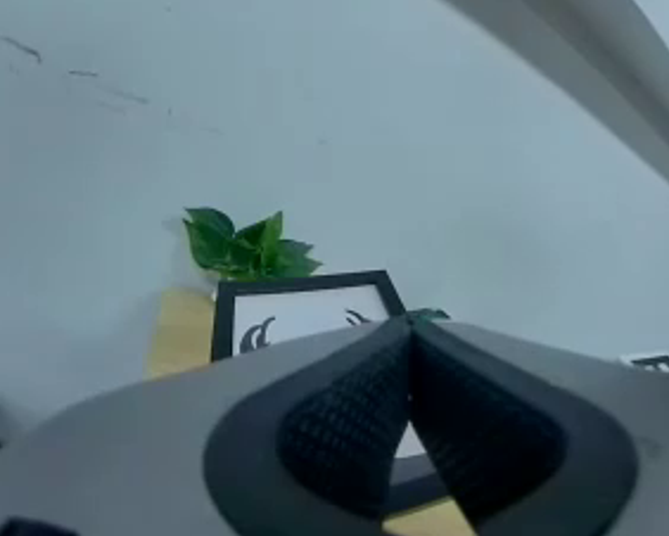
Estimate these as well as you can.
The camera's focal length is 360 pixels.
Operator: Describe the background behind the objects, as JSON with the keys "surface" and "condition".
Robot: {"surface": "pale wall", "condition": "a few dark scuff marks"}
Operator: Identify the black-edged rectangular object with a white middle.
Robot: It is a framed picture with dark markings on a white background.
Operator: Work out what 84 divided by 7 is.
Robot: 84 divided by 7 is 12.
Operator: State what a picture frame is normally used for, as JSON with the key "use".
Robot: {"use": "displaying and protecting a picture or print"}
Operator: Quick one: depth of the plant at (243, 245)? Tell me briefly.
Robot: Approximately 53.3 centimetres.
